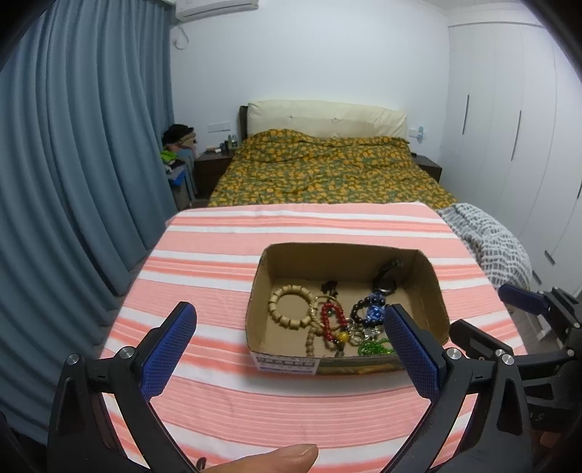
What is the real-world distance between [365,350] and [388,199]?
1.25 meters

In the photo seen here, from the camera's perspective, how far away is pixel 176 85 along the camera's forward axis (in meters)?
1.78

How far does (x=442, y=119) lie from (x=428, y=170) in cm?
78.4

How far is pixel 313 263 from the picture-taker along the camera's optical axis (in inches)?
16.14

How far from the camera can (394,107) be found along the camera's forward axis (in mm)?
1960

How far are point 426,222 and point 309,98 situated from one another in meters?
1.93

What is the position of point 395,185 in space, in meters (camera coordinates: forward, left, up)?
(1.525, -0.805, 0.416)

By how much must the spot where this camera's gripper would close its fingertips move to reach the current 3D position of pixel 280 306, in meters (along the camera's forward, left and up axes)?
(0.261, 0.014, -0.082)

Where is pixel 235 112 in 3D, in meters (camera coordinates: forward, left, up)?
(2.043, 0.560, 1.349)

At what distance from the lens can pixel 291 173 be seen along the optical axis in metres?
1.67

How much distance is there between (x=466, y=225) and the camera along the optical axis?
78.8cm

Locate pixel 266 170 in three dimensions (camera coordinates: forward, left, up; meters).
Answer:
(1.719, 0.180, 0.556)

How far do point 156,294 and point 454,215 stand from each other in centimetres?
121.9

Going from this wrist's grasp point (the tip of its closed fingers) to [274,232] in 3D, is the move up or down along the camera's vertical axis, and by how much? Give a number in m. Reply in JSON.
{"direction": "up", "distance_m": 0.056}

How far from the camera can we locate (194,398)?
0.25m

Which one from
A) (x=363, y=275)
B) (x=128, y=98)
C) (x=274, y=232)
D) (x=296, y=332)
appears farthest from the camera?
(x=128, y=98)

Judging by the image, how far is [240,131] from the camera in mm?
2103

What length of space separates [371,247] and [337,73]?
7.322 ft

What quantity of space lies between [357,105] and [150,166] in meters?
2.01

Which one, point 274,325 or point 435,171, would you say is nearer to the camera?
point 274,325

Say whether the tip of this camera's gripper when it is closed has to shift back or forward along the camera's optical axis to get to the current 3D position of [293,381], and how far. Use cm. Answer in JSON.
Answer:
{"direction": "forward", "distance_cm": 15.6}

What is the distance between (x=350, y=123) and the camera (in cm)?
195.2

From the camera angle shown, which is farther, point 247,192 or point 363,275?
point 247,192

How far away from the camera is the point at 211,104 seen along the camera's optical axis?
1.98 metres

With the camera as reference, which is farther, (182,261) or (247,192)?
(247,192)

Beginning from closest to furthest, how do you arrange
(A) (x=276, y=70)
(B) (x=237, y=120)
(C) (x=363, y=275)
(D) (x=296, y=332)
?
1. (D) (x=296, y=332)
2. (C) (x=363, y=275)
3. (A) (x=276, y=70)
4. (B) (x=237, y=120)

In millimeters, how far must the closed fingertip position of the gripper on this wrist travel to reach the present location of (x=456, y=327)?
115
